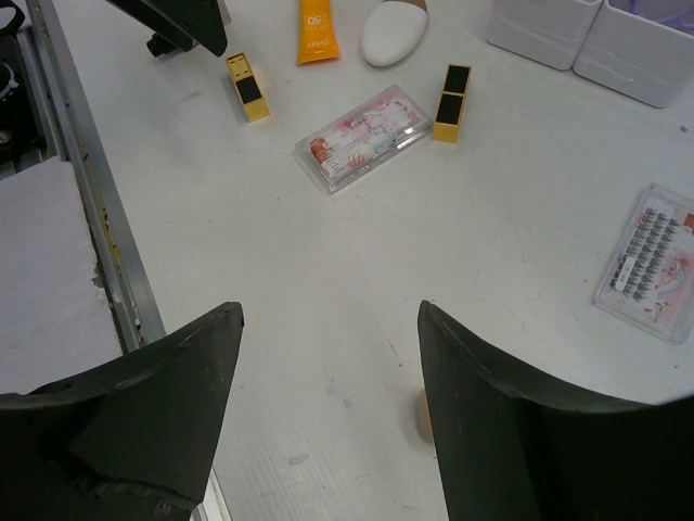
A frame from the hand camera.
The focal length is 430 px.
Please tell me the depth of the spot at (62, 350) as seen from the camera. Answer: about 35.0 centimeters
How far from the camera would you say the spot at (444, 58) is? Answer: about 43.8 centimeters
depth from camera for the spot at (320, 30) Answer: about 45.1 centimeters
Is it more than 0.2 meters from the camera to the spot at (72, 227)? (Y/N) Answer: Y
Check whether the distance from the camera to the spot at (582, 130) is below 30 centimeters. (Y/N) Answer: N
